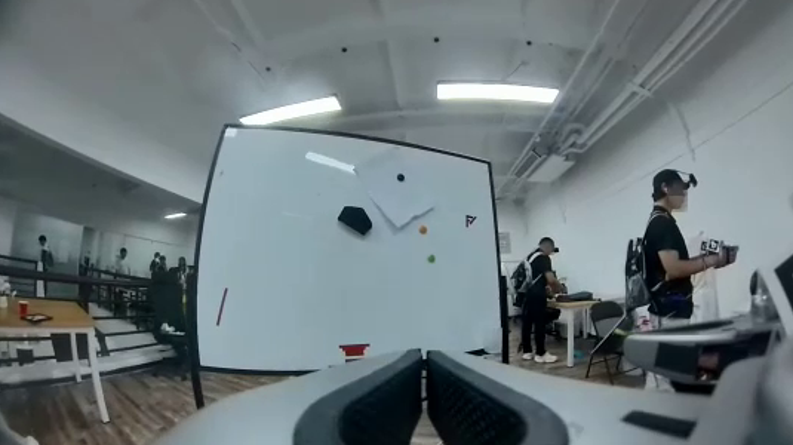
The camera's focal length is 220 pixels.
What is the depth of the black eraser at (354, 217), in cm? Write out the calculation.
Real span ≈ 12.4 cm
Edge pixels: (341, 209), (371, 229)
Span in pixels = √((371 - 341)² + (229 - 209)²) = 36 px
Depth = focal length × real span / span in pixels = 220 × 12.4 / 36 = 75.8 cm
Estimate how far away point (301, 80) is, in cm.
242.1
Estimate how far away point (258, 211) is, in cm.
66.3
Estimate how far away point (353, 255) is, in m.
0.766
